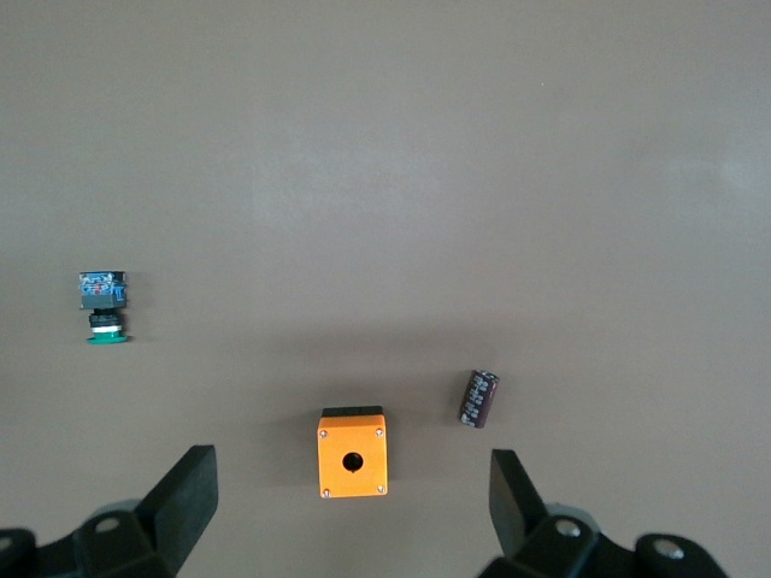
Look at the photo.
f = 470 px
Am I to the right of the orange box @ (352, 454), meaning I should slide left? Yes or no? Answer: Yes.
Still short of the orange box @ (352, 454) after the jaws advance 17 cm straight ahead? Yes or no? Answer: Yes.
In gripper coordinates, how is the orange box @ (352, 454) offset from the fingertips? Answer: Left 2.5 cm, then down 15.6 cm, then forward 32.4 cm.
